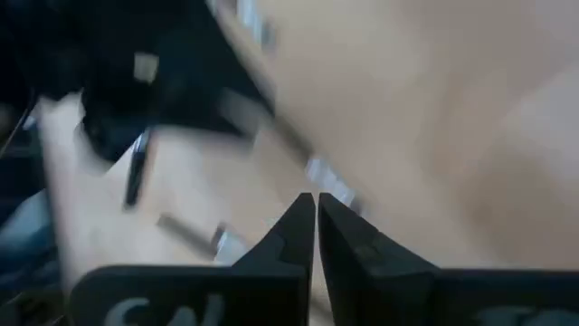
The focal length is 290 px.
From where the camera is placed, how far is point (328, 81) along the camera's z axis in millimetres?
205

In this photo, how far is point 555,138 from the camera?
0.447ft

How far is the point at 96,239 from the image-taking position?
1.135 ft

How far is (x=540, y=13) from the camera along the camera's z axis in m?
0.146

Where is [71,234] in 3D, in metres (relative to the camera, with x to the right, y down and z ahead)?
(-0.288, 0.099, 0.381)

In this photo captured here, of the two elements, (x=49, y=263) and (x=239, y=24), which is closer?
(x=239, y=24)

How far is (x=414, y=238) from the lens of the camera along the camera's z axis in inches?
6.38

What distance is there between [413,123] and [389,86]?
1.14 inches

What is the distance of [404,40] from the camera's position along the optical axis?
181 millimetres

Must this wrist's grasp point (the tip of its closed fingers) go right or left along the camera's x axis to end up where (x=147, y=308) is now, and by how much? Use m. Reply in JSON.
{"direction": "left", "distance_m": 0.027}

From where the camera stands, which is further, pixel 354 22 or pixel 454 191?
pixel 354 22

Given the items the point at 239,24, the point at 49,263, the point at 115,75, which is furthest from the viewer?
the point at 49,263

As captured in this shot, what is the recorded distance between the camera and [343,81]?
0.199 meters

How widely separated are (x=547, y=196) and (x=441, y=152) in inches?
1.96

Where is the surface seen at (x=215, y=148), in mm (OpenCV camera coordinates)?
(-64, -11, 257)

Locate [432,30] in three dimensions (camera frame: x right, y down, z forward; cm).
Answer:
(8.6, -7.7, 17.2)

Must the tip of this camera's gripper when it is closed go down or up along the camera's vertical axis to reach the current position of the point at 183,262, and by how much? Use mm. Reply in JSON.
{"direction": "down", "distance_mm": 73}

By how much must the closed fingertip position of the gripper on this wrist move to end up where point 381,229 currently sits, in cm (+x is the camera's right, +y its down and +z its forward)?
(4.5, 2.3, 6.3)

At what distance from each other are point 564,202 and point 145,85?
0.699ft

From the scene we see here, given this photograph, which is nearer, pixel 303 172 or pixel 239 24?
pixel 303 172

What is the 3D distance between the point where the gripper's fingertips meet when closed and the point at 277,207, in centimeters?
10.7

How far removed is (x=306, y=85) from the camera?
8.44 inches

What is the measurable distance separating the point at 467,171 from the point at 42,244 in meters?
0.489

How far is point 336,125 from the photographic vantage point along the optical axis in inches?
7.76

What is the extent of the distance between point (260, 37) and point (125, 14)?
0.431 ft

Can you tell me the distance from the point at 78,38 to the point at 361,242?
6.14 inches

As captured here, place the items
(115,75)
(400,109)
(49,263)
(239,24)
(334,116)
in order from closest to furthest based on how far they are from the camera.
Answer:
(115,75), (400,109), (334,116), (239,24), (49,263)
